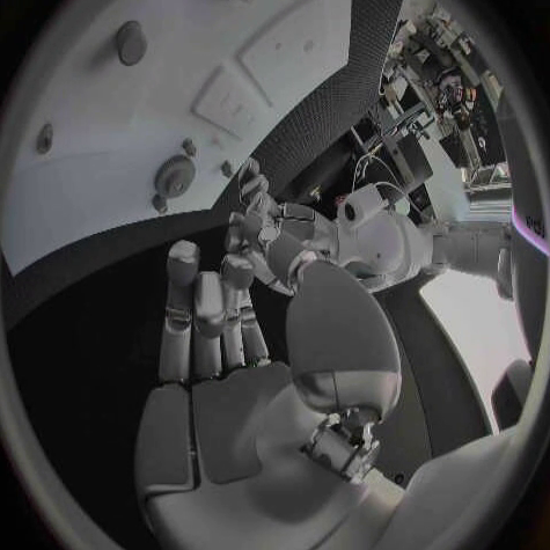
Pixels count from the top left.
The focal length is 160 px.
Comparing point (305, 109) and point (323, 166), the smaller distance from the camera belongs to point (305, 109).
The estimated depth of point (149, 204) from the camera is eighteen centimetres.
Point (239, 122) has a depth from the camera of eighteen centimetres.
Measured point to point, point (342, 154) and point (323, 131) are ninety-nine centimetres apart.
